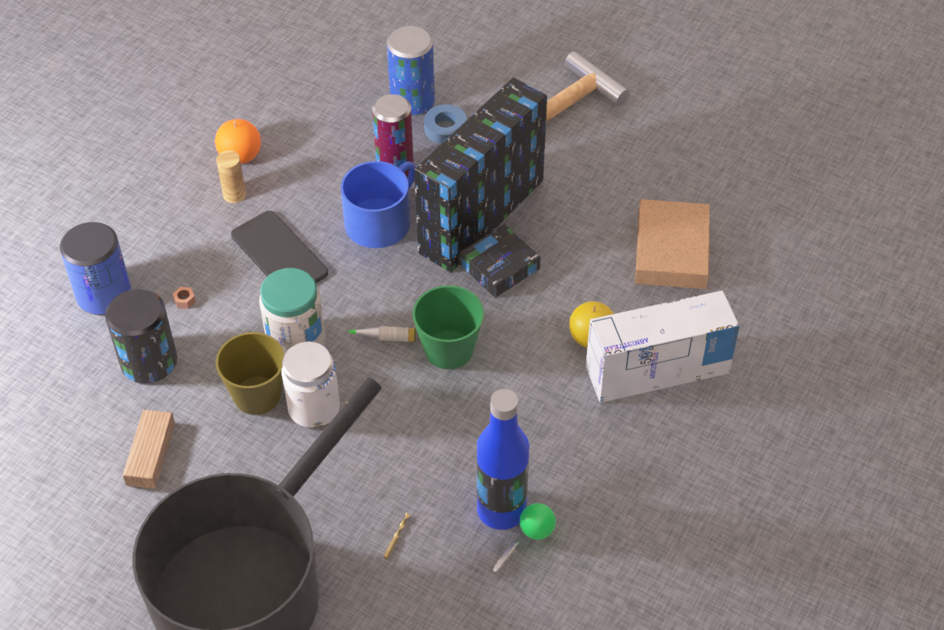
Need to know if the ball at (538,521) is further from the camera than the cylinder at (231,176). No
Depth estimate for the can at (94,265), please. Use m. 2.00
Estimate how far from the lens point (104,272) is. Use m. 2.02
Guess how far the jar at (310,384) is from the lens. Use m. 1.90
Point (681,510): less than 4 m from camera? Yes
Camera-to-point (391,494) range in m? 1.92
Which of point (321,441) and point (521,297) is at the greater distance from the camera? point (521,297)
